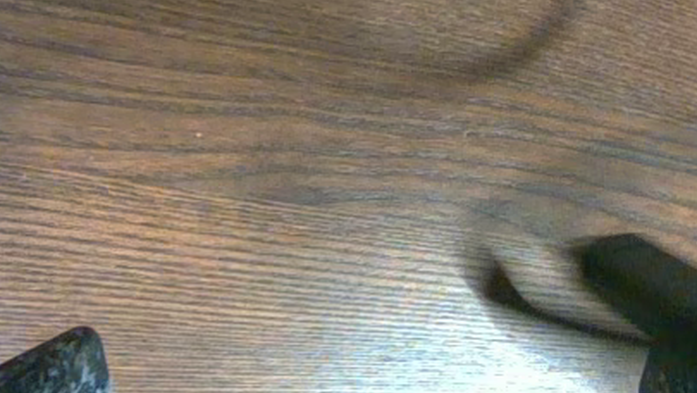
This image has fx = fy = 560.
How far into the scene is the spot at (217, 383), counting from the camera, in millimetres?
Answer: 146 millimetres
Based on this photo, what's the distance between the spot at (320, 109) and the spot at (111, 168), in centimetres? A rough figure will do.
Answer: 5 centimetres
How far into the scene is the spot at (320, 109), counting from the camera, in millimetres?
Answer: 143 millimetres
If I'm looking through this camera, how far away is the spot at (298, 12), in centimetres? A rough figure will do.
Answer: 14 centimetres
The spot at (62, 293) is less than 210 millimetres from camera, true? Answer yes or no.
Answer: yes
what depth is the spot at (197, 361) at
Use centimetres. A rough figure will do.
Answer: 14 centimetres
